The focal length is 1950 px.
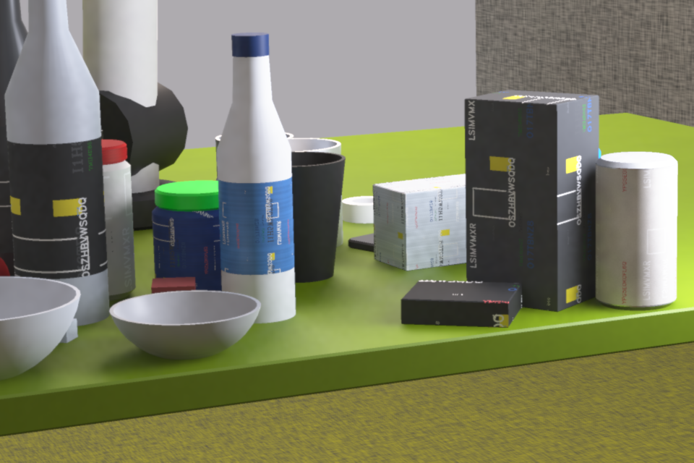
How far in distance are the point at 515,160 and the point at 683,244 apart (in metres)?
0.326

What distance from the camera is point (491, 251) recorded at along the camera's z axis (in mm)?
1618

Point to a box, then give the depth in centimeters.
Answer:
(533,194), 158.4 centimeters

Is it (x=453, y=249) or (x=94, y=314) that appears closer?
(x=94, y=314)

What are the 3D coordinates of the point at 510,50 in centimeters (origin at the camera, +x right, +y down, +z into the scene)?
(57.5, -63.9, 686.9)

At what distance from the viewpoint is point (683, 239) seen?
1.875m

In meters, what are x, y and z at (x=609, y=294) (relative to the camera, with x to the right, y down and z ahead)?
(0.215, 0.052, 1.592)

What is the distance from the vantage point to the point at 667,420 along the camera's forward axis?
3.700m

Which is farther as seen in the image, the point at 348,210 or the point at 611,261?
the point at 348,210

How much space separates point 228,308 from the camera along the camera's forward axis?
1.527 m

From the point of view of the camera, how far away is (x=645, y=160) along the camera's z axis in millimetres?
1577

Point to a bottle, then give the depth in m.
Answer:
(256,188), 1.555 m

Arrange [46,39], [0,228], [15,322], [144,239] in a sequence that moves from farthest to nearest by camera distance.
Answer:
1. [144,239]
2. [0,228]
3. [46,39]
4. [15,322]

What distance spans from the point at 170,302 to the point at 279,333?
3.53 inches

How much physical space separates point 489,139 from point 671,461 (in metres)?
1.971

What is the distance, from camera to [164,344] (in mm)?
1444

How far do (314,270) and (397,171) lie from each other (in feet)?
1.990

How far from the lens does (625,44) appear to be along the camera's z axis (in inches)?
246.52

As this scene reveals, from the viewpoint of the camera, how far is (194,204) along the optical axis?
161.3 centimetres
